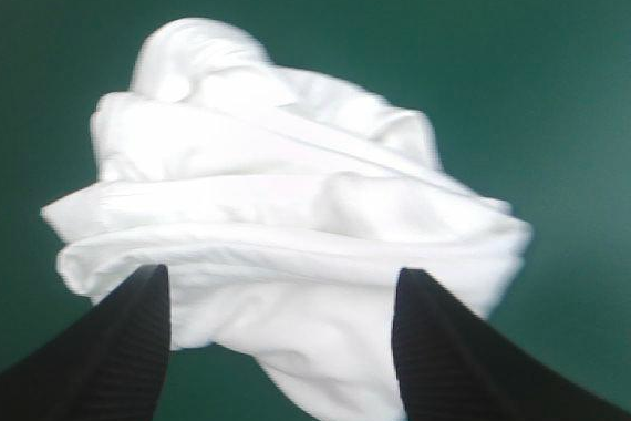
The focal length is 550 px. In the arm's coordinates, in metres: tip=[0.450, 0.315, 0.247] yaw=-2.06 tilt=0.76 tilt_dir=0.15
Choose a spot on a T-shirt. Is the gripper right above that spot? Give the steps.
T-shirt: at (288, 199)
Where the gripper would land: (439, 299)
Error right in the image ≈ -0.068 m
Error up in the image ≈ 0.047 m
Image right, in the arm's axes = (cos(yaw), sin(yaw)) = (cos(-2.06), sin(-2.06)) = (-0.470, -0.883)
Image up, in the arm's axes = (-sin(yaw), cos(yaw)) = (0.883, -0.470)
Move = error right × image right + error up × image up = -0.068 × (-0.470, -0.883) + 0.047 × (0.883, -0.470) = (0.073, 0.038) m
Target = tip + move = (0.450, 0.315) + (0.073, 0.038) = (0.523, 0.353) m
Distance to move = √(0.073² + 0.038²) = 0.082 m
Lined up (within 0.02 m)? 0.082 ≥ 0.02, so no
